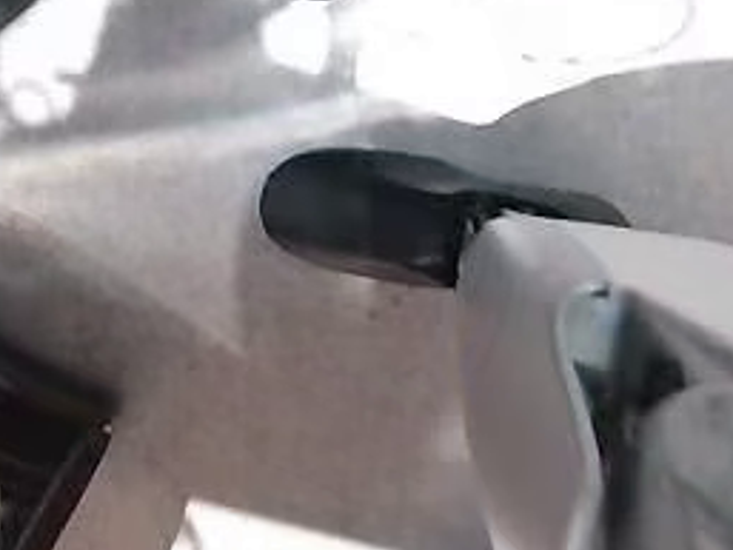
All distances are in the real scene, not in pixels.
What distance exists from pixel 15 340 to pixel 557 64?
38.1 centimetres

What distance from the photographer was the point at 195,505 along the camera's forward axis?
23.38 inches

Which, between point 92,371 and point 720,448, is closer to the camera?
point 720,448

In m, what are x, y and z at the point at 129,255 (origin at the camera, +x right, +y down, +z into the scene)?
(-0.150, -0.012, 0.559)

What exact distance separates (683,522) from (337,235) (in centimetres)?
34.7

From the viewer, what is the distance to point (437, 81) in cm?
55.5

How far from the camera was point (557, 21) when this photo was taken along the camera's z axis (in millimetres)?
554

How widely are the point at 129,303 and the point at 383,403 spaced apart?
6.79 inches

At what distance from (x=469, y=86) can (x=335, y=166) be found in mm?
97

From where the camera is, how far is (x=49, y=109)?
0.539 m

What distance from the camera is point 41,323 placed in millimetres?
564

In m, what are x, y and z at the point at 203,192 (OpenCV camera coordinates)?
(-0.102, -0.052, 0.556)

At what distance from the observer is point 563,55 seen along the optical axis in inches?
21.97

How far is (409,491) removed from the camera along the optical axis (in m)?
0.599

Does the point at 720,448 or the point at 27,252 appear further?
the point at 27,252

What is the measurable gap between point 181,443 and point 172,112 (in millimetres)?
214

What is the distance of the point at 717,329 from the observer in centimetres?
22.0

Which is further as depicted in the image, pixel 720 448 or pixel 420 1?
pixel 420 1

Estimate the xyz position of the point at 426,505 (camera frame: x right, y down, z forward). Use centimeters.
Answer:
(3.4, 14.4, 60.1)

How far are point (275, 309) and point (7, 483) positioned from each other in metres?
0.190

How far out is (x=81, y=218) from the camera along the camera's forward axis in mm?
553
